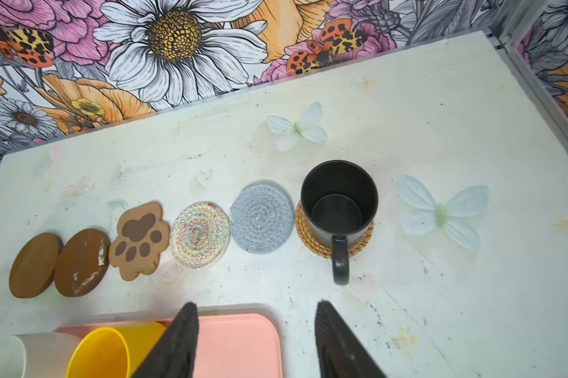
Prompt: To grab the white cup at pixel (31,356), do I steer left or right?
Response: Left

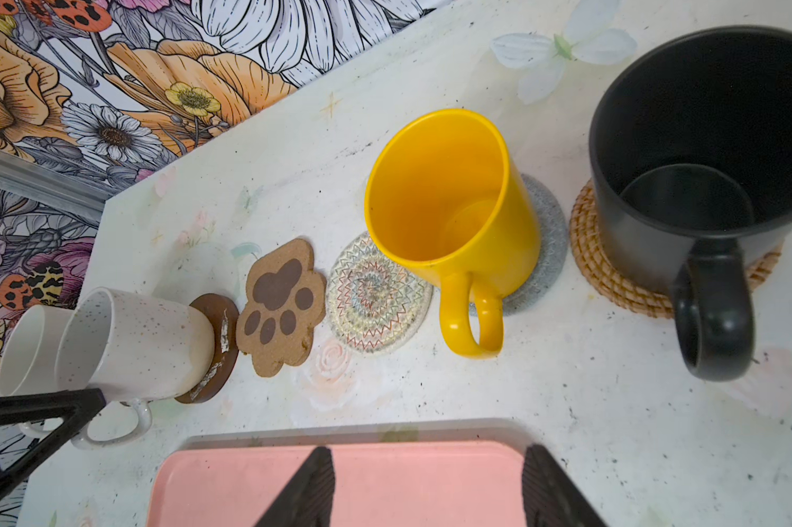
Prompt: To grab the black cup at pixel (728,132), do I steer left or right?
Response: Right

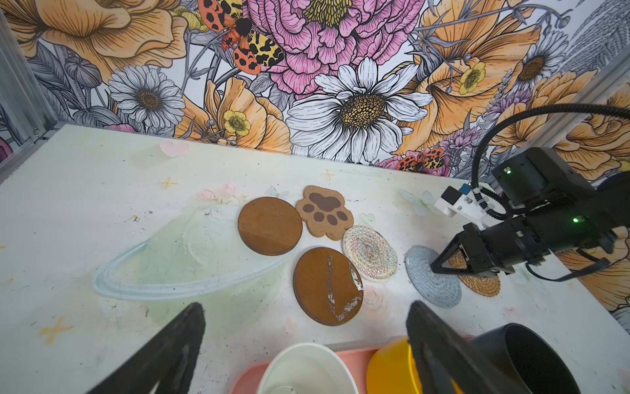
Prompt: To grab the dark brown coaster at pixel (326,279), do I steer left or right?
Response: Right

